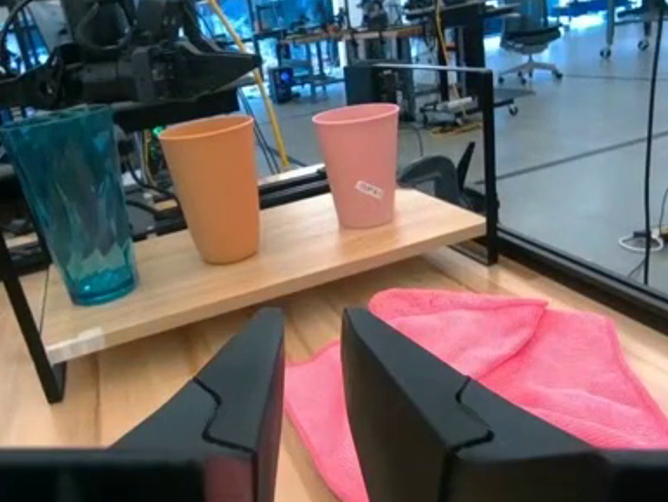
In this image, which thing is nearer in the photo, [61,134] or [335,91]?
[61,134]

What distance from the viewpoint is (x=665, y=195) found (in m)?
2.933

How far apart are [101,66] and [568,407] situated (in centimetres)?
45.6

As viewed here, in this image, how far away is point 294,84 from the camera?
15.850 feet

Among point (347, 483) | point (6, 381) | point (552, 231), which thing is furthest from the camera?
point (552, 231)

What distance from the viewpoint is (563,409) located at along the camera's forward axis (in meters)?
0.350

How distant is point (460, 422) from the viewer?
66 mm

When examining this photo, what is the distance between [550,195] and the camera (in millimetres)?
3086

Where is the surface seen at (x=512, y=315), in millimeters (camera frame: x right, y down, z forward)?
(129, 47, 432)

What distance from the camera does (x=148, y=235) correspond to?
701mm

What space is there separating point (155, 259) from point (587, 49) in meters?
5.488

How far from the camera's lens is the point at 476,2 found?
4248 mm

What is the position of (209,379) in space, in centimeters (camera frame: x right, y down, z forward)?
(-1.6, 1.7, 7.3)

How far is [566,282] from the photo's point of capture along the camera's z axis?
0.500 meters

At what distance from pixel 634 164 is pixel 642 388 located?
338.1cm

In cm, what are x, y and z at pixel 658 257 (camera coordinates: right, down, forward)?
(128.0, 2.4, 239.6)

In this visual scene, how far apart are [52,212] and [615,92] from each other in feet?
16.507

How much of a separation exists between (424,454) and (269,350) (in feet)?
0.086

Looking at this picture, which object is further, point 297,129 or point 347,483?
point 297,129

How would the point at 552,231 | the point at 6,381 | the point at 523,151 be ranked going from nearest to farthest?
the point at 6,381 < the point at 552,231 < the point at 523,151

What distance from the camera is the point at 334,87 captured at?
16.188 ft

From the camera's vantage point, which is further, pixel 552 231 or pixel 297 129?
pixel 297 129

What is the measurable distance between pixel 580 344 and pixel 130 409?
1.048ft
